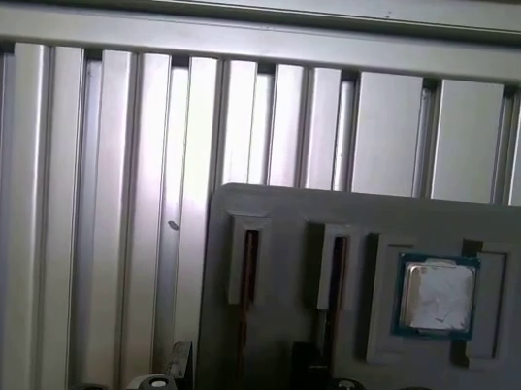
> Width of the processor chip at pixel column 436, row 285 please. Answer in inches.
about 1.3 in
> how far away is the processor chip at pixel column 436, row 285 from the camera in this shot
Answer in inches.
about 6.5 in
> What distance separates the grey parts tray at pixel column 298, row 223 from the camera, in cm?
about 17.2 cm
